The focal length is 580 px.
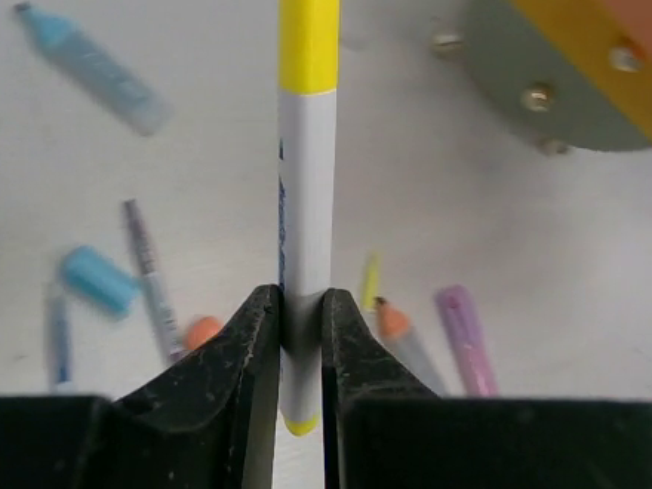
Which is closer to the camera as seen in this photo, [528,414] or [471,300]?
[528,414]

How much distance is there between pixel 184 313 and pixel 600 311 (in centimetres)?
40.3

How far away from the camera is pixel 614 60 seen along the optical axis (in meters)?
0.389

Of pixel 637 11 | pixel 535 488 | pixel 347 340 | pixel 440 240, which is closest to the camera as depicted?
pixel 535 488

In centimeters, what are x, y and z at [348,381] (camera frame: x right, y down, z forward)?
(0.3, 2.0, 8.7)

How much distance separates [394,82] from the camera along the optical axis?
1.561ft

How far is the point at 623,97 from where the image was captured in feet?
1.341

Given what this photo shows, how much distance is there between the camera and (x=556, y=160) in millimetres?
566

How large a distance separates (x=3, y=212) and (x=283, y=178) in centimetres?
24.3

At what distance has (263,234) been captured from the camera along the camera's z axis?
1.268 feet

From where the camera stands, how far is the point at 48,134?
329mm

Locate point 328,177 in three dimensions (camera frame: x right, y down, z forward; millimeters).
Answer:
(1, -15, 129)

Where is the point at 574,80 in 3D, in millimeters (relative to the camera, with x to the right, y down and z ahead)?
(193, -127, 448)

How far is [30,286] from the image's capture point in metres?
0.309

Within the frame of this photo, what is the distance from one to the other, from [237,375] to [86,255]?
0.825 ft

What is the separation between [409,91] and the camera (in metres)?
0.483

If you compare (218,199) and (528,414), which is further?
(218,199)

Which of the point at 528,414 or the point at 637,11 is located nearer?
the point at 528,414

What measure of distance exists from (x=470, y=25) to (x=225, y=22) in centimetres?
19.7

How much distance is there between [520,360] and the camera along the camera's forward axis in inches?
19.11

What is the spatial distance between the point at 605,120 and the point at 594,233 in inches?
5.44

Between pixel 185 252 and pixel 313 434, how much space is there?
0.467 feet

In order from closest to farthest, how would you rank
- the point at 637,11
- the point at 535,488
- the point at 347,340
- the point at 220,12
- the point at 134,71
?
the point at 535,488, the point at 347,340, the point at 637,11, the point at 134,71, the point at 220,12
